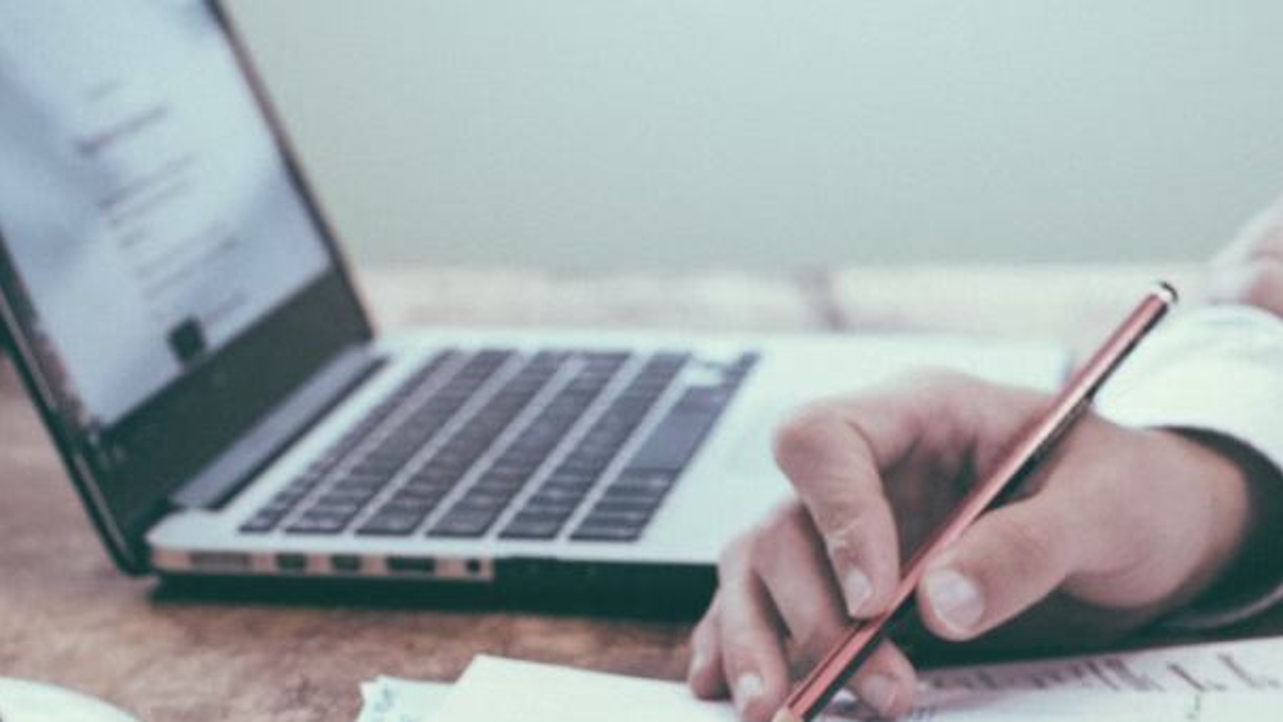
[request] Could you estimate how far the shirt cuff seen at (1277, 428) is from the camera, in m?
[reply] 0.65 m
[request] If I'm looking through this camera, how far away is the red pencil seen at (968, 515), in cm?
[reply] 58 cm
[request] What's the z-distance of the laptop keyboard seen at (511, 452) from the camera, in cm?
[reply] 70 cm
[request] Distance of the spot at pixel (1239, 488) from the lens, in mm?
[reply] 639 mm
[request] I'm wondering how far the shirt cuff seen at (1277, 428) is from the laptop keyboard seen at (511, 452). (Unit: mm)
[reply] 190 mm
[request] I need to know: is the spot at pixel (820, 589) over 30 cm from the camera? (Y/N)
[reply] Y
